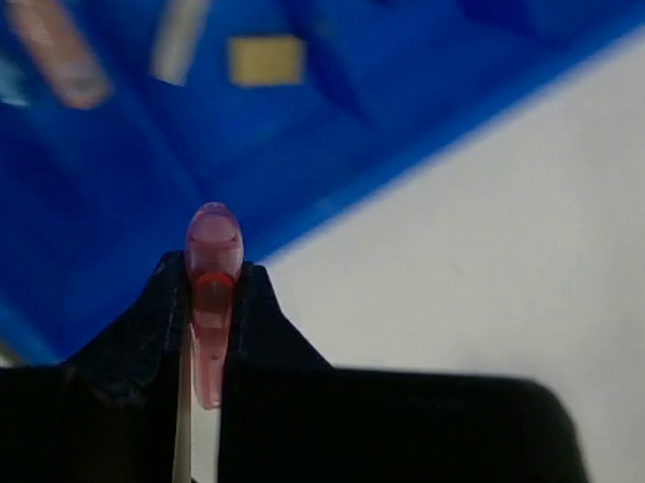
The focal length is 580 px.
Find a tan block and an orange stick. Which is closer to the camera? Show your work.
Tan block: at (265, 60), depth ≈ 26.8 cm
Orange stick: at (37, 5), depth ≈ 23.0 cm
Compare the depths: 23.0 < 26.8
Answer: orange stick
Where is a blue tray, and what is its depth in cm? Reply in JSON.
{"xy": [419, 129], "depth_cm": 23.4}
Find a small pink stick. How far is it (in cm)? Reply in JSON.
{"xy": [213, 254], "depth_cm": 12.2}
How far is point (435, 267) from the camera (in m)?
0.39
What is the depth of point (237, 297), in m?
0.12
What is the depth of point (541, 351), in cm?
46.3
